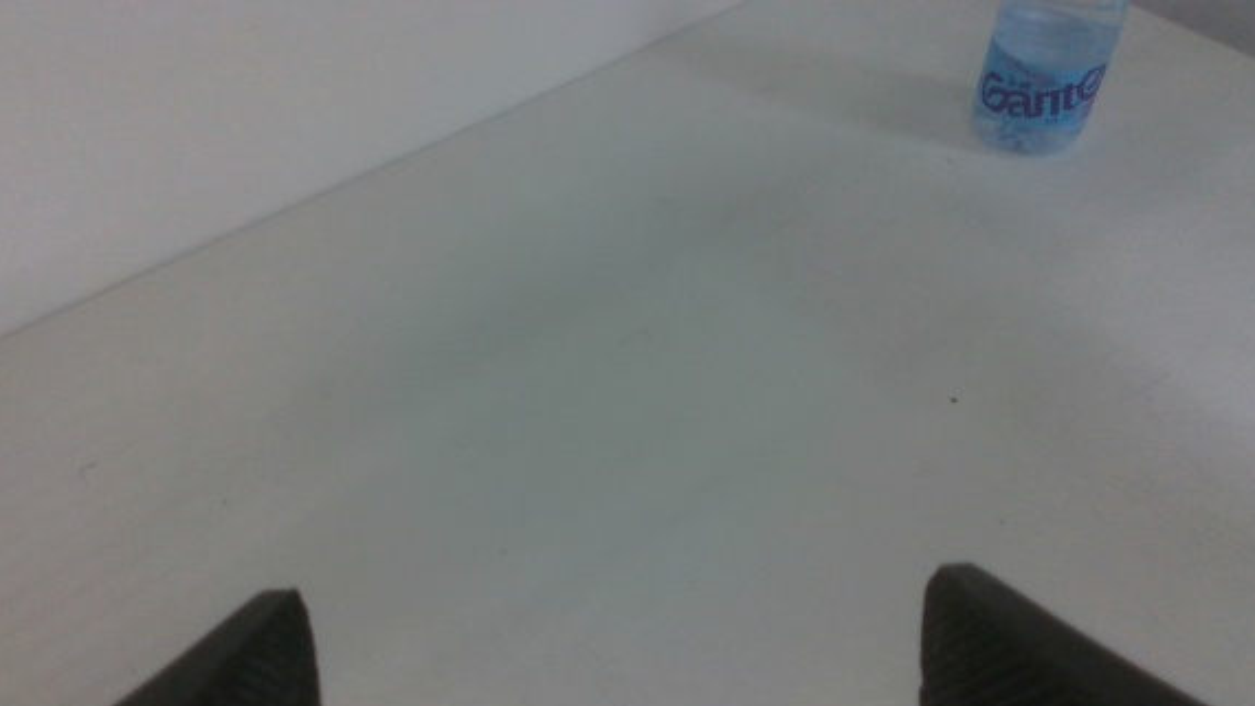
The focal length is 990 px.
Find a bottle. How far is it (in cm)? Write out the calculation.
Position in the image: (1042, 69)
Edge pixels: (984, 56), (1101, 85)
Apparent size = sqrt((1101 - 984)^2 + (85 - 56)^2) = 121 px
Actual size: about 6.1 cm
Distance = focal length * actual size / apparent size = 990 * 6.1 / 121 = 49.9 cm
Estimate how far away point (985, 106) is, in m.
0.560
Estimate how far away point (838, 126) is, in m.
0.624
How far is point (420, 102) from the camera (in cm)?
58.0
